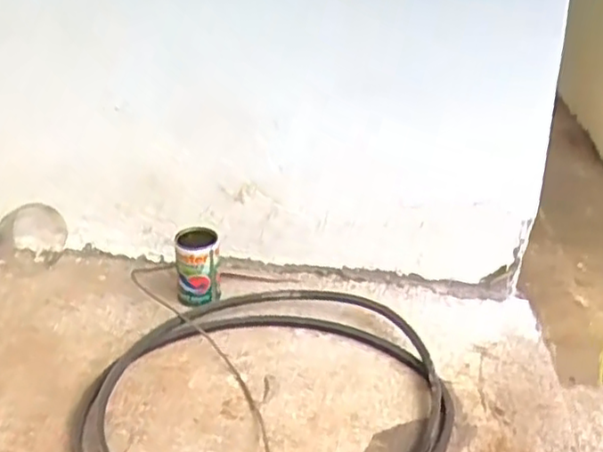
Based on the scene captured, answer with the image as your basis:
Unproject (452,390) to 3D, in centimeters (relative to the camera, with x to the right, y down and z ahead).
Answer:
(16.7, 18.1, 74.2)

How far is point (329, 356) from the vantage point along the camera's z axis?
0.78 meters

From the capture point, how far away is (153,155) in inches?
34.30

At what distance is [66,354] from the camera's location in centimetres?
75.6

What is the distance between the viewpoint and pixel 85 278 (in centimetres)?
87.9

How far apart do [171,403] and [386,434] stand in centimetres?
22.1

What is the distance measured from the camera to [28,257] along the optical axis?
0.93 meters

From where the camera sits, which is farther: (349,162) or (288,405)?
(349,162)

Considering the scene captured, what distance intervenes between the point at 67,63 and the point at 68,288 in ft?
0.92

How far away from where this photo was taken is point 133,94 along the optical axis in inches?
32.90

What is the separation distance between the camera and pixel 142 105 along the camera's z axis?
84.1 centimetres

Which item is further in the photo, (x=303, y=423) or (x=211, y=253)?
(x=211, y=253)

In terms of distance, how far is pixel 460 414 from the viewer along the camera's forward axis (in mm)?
708

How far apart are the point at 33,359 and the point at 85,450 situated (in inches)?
6.57

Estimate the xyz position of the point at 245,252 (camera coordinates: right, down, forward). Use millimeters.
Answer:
(-76, 36, 917)

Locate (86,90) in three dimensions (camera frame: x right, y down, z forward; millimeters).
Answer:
(-266, -169, 847)

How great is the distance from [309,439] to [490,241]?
39.8cm

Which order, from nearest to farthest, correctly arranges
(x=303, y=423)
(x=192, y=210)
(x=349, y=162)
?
(x=303, y=423) → (x=349, y=162) → (x=192, y=210)

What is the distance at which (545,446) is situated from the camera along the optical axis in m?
0.68

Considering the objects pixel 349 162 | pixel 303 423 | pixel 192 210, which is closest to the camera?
pixel 303 423

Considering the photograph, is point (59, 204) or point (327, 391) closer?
point (327, 391)

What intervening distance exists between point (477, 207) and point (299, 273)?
24.9cm

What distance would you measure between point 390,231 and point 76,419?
1.496 ft
